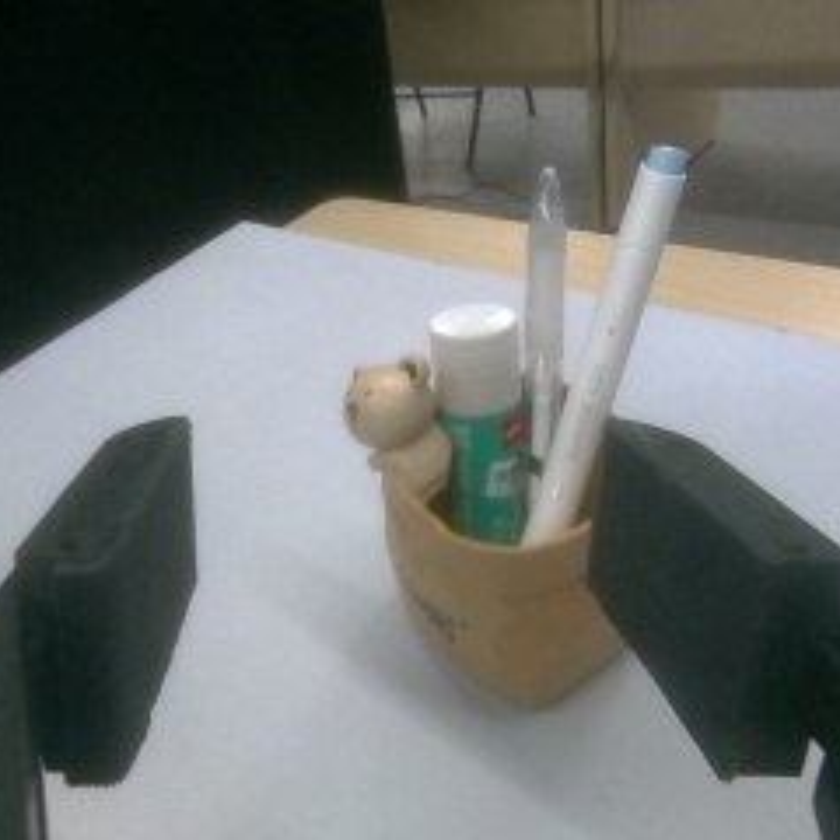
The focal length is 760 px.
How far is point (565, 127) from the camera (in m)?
2.306
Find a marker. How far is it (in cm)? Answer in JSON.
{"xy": [663, 169], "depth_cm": 20.1}
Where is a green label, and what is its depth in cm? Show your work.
Position in the image: (488, 439)
Opposite edges: (452, 481), (525, 474)
Apparent size = sqrt((525 - 452)^2 + (481 - 474)^2) = 73 px
Physical size ≈ 2.3 cm
Distance from the camera = focal length * physical size / apparent size = 760 * 2.3 / 73 = 23.9 cm
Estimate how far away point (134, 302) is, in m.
0.538
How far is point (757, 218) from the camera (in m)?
1.723
